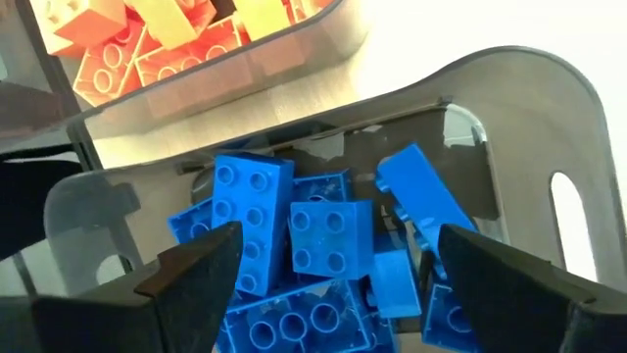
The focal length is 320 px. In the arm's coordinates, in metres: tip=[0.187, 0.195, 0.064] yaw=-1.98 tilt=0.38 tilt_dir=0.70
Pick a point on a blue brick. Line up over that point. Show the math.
Blue brick: pixel (408, 177)
Where the gripper would land: (359, 215)
Offset right in the picture ≈ 0.018 m
Offset up in the picture ≈ 0.014 m
Picture right, in the arm's axes = (cos(yaw), sin(yaw)) = (cos(-1.98), sin(-1.98)) = (-0.398, -0.917)
Picture up, in the arm's axes = (-sin(yaw), cos(yaw)) = (0.917, -0.398)
Move = offset right × picture right + offset up × picture up = 0.018 × (-0.398, -0.917) + 0.014 × (0.917, -0.398) = (0.006, -0.022) m
New position = tip + move = (0.187, 0.195) + (0.006, -0.022) = (0.193, 0.173) m
Distance to move = √(0.006² + (-0.022)²) = 0.023 m
Already lined up (within 0.02 m)? 0.023 ≥ 0.02, so no
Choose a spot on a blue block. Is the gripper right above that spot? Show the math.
Blue block: pixel (253, 177)
Where the gripper would land: (359, 215)
Offset right in the picture ≈ -0.047 m
Offset up in the picture ≈ 0.012 m
Picture right, in the arm's axes = (cos(yaw), sin(yaw)) = (cos(-1.98), sin(-1.98)) = (-0.398, -0.917)
Picture up, in the arm's axes = (-sin(yaw), cos(yaw)) = (0.917, -0.398)
Move = offset right × picture right + offset up × picture up = -0.047 × (-0.398, -0.917) + 0.012 × (0.917, -0.398) = (0.030, 0.038) m
New position = tip + move = (0.187, 0.195) + (0.030, 0.038) = (0.217, 0.233) m
Distance to move = √(0.030² + 0.038²) = 0.048 m
Lined up (within 0.02 m)? 0.048 ≥ 0.02, so no
